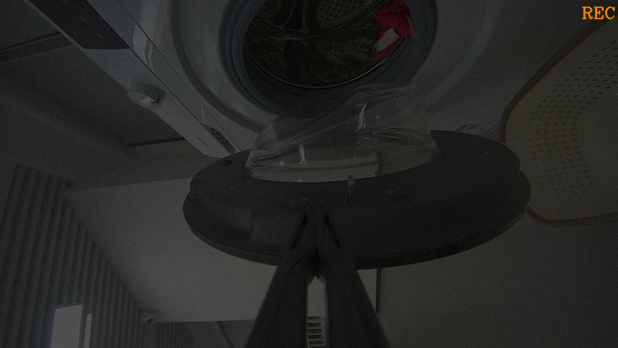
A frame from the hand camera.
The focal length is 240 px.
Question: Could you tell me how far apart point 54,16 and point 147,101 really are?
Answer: 15.1 centimeters

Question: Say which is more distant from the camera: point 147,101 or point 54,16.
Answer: point 147,101

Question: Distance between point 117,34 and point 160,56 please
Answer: 5.3 centimeters

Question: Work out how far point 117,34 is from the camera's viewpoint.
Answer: 29.7 centimeters

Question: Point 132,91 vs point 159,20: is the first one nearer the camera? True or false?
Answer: false

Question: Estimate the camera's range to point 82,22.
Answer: 27.9 centimeters

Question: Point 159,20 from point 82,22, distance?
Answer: 9.8 centimeters

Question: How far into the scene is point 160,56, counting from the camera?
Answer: 33.4 centimeters

